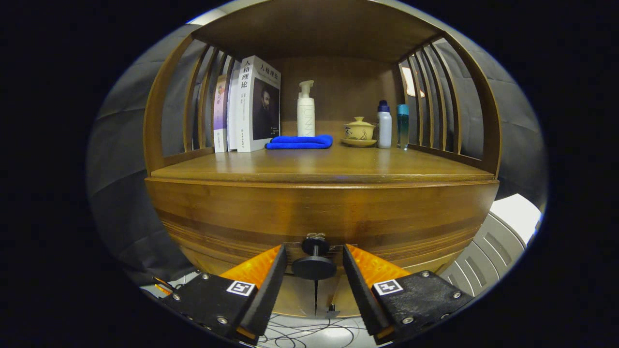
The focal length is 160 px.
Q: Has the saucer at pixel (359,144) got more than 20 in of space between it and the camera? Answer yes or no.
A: no
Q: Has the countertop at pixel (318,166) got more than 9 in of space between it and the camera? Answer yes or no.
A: no
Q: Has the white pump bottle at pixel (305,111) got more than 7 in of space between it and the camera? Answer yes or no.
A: yes
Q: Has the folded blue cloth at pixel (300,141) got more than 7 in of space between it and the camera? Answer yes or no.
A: yes
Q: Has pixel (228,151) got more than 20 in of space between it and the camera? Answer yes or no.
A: no
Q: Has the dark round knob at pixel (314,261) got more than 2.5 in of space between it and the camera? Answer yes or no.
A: yes
